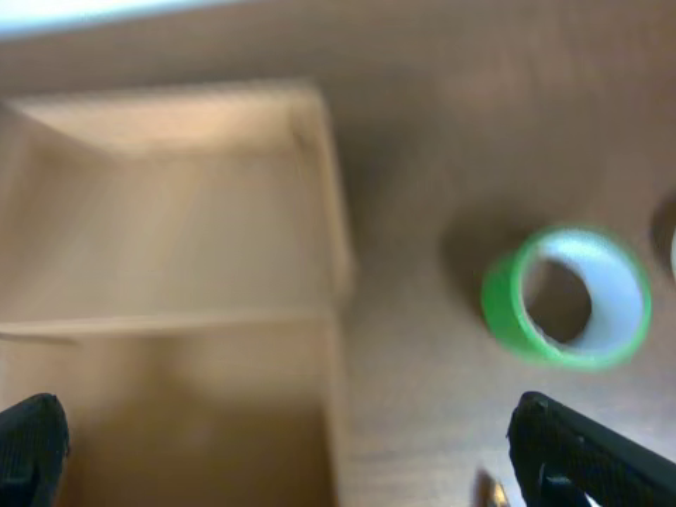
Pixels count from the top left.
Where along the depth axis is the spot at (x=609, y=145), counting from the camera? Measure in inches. 15.9 inches
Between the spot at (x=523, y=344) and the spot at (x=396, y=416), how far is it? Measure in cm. 10.4 centimeters
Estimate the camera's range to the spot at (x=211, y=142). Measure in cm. 38.0 centimeters
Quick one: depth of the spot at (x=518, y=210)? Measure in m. 0.386 meters
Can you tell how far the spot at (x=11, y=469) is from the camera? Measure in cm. 7.3 centimeters
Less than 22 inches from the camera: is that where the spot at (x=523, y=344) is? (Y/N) Y
